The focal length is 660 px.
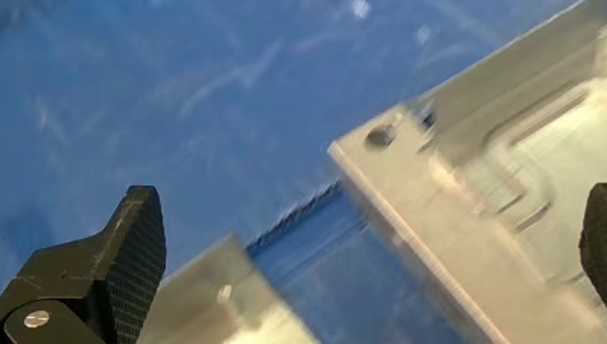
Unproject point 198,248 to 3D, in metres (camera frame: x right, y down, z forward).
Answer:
(-0.036, 0.026, 0.229)

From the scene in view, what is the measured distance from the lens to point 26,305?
114 mm

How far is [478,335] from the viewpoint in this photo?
17.5 centimetres

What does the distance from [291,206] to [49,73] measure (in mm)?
160

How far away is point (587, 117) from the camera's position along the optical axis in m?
0.214

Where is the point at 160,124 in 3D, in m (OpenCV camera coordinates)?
(-0.058, -0.020, 0.274)

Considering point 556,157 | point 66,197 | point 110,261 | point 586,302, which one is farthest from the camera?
point 66,197

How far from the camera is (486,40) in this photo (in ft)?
0.823

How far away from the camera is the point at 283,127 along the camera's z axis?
25.3cm

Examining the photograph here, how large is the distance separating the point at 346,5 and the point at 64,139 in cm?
13.4

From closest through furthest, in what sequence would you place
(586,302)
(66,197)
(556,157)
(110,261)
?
(110,261)
(586,302)
(556,157)
(66,197)

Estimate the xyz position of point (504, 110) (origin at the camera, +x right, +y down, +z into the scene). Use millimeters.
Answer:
(69, -21, 223)

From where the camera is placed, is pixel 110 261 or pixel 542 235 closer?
pixel 110 261

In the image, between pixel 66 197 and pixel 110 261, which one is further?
pixel 66 197

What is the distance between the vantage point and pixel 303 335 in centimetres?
19.8

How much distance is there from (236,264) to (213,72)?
102mm

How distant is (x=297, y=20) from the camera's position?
29.2 cm

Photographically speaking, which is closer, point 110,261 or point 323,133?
point 110,261

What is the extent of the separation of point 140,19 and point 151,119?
0.076 m

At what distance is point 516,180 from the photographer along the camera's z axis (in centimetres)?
20.6

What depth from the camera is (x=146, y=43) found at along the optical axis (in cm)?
31.4

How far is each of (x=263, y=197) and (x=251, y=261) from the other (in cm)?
2.5

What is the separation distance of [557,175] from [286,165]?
93 millimetres
